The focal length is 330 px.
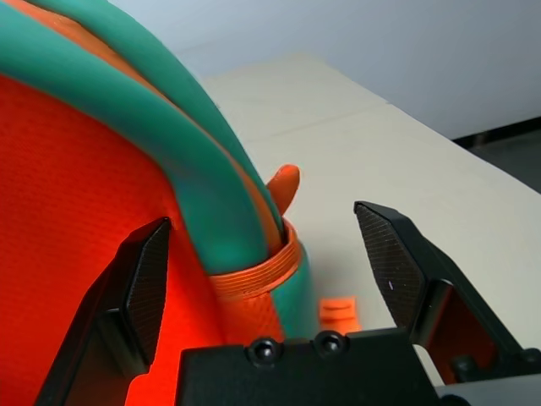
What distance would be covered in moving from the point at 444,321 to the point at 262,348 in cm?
5.4

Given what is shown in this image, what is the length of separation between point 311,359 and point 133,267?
5.9cm

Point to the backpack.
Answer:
(85, 194)

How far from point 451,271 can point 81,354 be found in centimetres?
9.2

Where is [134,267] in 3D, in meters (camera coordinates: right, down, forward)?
(-0.039, 0.019, 0.098)

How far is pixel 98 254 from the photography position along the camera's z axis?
149 mm

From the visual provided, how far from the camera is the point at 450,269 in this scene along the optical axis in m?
0.089

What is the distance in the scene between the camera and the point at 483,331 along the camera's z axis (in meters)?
0.074

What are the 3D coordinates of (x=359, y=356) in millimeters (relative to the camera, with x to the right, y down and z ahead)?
(18, 30, 65)

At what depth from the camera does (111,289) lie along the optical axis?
87 mm

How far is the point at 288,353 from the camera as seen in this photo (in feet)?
0.216

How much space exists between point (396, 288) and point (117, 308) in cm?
8.2

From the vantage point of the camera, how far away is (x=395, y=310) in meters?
0.105

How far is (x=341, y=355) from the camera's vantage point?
0.065m

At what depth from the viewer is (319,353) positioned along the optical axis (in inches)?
2.60
